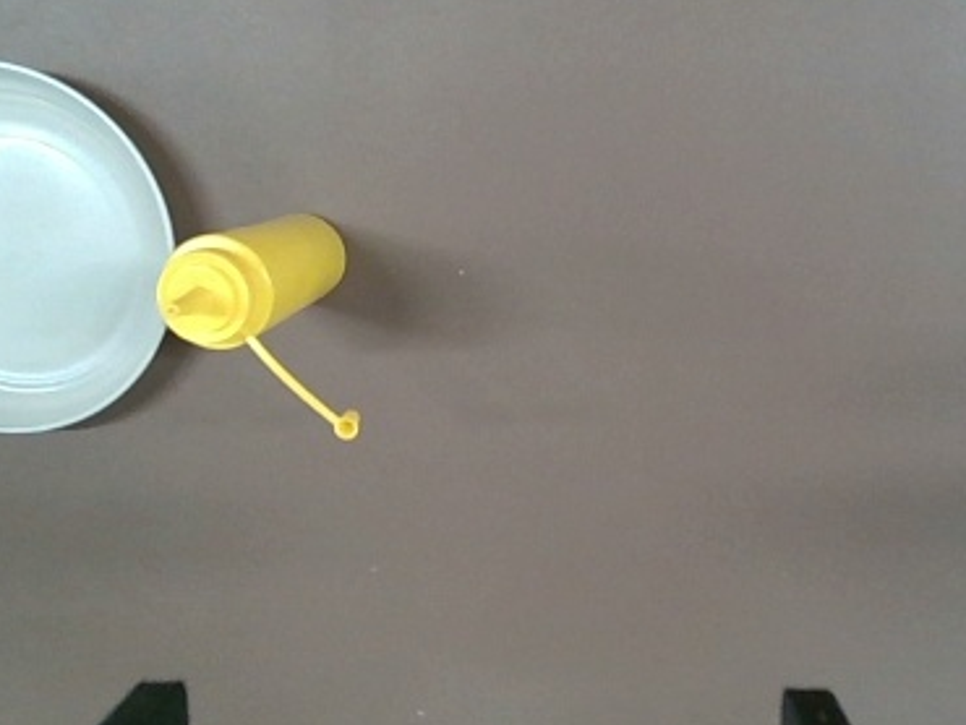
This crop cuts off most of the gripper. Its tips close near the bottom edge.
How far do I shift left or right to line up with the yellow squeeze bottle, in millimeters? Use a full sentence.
Relative to the jaws, the side-to-side position of the yellow squeeze bottle is 113 millimeters to the left.
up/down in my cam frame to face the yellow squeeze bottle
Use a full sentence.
Going by the hand-eye camera, the hand must shift toward the yellow squeeze bottle up.
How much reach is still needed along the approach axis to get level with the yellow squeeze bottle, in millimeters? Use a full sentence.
To be level with the yellow squeeze bottle, the gripper must still advance 249 millimeters.
